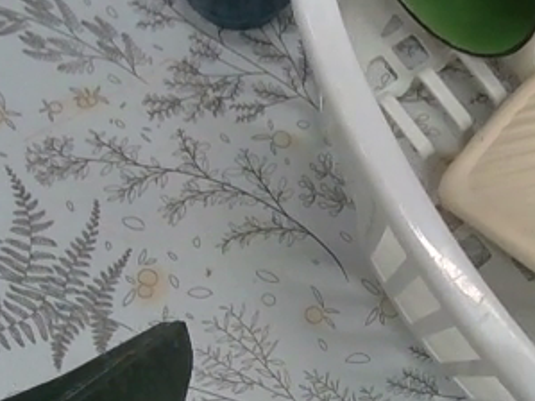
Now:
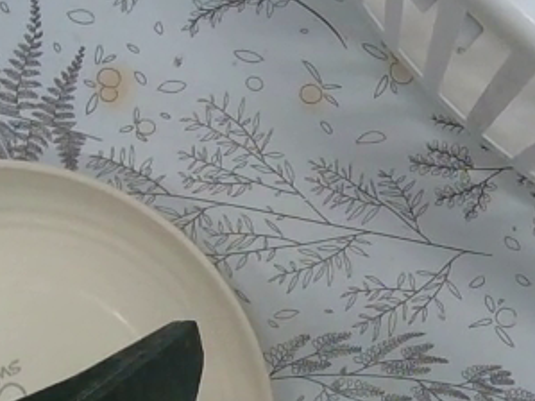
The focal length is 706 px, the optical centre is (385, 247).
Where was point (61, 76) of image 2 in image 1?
[107, 270]
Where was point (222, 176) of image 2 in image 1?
[230, 374]
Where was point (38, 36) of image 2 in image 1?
[94, 234]
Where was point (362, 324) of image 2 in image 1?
out of view
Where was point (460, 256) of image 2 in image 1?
out of view
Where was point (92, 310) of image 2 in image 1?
out of view
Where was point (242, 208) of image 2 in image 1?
out of view
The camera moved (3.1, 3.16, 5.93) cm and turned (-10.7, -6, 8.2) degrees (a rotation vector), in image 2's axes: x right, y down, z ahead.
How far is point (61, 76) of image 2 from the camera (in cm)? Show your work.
In image 1: (107, 270)
Lens distortion: small
Without the rotation = (107, 270) rotated by (10.7, 6, -8.2) degrees = (184, 173)
Disparity in x = 184 - 61 = 123 px
Pixels from centre = 184 - 385 = -201 px
Depth = (focal length * move right - pixels from centre * move ahead) / disparity = (706 * 3.1 - (-201) * 5.93) / 123 = (2188.6 - (-1191.93)) / 123 = 3380.53 / 123 = 27.5 cm
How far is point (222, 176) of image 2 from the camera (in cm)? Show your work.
In image 1: (230, 374)
Lens distortion: small
Without the rotation = (230, 374) rotated by (10.7, 6, -8.2) degrees = (318, 255)
Disparity in x = 318 - 222 = 96 px
Pixels from centre = 318 - 385 = -67 px
Depth = (focal length * move right - pixels from centre * move ahead) / disparity = (706 * 3.1 - (-67) * 5.93) / 96 = (2188.6 - (-397.31)) / 96 = 2585.91 / 96 = 26.9 cm
